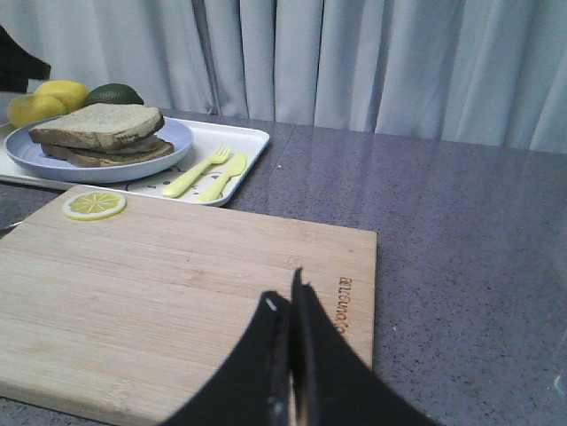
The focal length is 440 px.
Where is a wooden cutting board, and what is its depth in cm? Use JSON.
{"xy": [125, 308], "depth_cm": 31.9}
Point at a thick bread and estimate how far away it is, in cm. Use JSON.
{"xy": [99, 126], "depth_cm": 52.8}
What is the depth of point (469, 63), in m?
0.688
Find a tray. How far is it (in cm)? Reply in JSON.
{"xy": [249, 141], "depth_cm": 68.0}
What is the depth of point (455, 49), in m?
0.696
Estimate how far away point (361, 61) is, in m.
0.720
